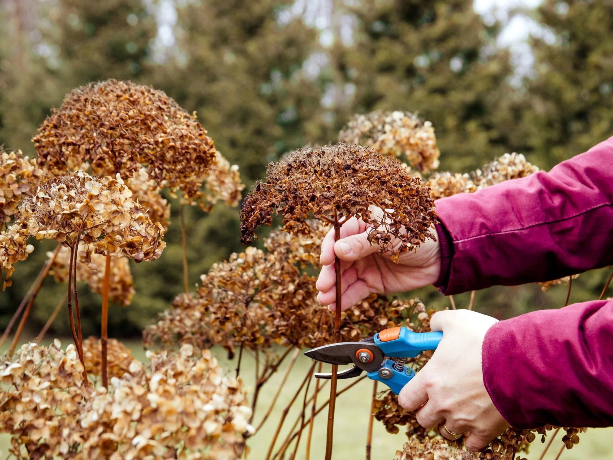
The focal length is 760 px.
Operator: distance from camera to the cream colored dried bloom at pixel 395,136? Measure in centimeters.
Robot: 76.7 cm
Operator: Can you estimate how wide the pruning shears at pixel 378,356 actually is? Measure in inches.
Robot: 1.8 in
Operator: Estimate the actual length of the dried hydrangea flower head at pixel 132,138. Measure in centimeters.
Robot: 14.9 cm
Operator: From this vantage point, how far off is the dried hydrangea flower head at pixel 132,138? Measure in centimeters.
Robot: 56.4 cm
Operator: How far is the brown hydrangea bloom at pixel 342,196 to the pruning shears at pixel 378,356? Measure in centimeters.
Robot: 14.0 cm
